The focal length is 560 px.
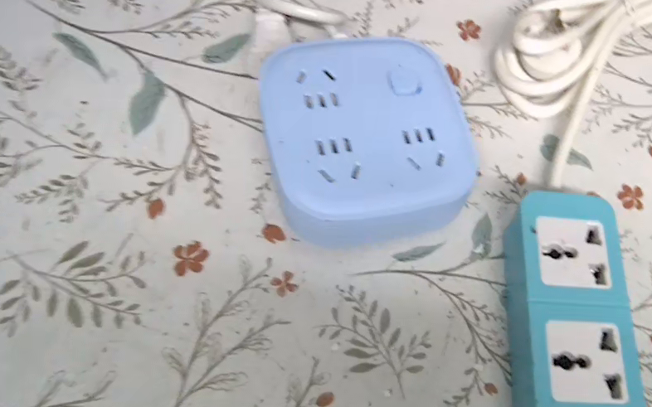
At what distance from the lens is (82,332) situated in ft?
0.875

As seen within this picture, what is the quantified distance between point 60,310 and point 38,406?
0.129 ft

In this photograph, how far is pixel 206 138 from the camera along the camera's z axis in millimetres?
318

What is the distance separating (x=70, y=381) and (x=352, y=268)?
0.415 feet

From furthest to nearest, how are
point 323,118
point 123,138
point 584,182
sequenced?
point 123,138 > point 584,182 > point 323,118

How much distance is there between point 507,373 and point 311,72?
0.166m

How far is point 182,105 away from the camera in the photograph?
1.076 feet

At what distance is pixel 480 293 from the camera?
10.50 inches

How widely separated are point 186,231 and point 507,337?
16.2 centimetres

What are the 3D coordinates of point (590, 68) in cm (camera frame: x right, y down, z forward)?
(15.5, -7.4, 31.1)

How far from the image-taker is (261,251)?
28.3cm

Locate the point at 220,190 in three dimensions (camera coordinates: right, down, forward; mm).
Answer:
(-49, -5, 301)

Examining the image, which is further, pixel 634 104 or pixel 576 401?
pixel 634 104

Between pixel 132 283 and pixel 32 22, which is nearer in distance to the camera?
pixel 132 283

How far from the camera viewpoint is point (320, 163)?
0.866 feet

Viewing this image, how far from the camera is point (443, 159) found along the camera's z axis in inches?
10.61

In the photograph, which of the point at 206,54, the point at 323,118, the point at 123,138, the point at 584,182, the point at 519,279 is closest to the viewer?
the point at 519,279

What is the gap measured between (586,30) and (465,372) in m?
0.199

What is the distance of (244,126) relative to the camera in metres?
0.321

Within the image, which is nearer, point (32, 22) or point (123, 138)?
point (123, 138)

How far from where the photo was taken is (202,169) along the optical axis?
30.7 cm

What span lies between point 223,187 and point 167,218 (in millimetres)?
29

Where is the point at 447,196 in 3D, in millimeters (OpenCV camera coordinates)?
(59, -3, 261)
